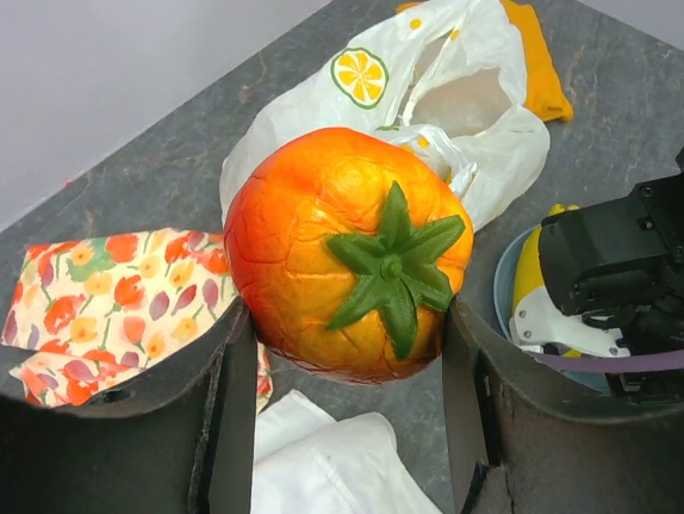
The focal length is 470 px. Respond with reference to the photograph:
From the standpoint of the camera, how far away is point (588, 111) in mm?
621

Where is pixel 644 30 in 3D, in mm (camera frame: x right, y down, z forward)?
(475, -356, 699)

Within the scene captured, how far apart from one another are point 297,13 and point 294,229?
72.6 centimetres

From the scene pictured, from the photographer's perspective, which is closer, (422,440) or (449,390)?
(449,390)

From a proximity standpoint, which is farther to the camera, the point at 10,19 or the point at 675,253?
the point at 10,19

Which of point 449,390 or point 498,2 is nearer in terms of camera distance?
point 449,390

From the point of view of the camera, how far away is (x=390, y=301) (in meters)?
0.123

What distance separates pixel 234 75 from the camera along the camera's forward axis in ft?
2.300

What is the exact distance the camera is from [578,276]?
0.770 feet

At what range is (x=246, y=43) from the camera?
700mm

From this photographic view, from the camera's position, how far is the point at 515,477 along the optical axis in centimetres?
7.5

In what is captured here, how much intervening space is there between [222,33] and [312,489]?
59.4 cm

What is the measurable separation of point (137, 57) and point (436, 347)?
61.3cm

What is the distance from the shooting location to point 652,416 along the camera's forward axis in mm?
40

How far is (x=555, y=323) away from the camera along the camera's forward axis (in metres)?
0.317

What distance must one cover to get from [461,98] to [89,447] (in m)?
0.527

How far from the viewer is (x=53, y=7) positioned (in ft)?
1.636

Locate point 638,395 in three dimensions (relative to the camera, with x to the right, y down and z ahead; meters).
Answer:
(0.195, 0.091, 0.298)

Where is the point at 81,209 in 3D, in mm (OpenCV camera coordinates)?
(-335, -62, 613)

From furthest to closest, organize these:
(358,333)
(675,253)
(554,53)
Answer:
(554,53) > (675,253) > (358,333)

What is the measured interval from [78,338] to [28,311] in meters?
0.071

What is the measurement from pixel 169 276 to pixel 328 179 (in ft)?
1.477

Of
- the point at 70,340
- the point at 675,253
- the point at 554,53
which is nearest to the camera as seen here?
the point at 675,253
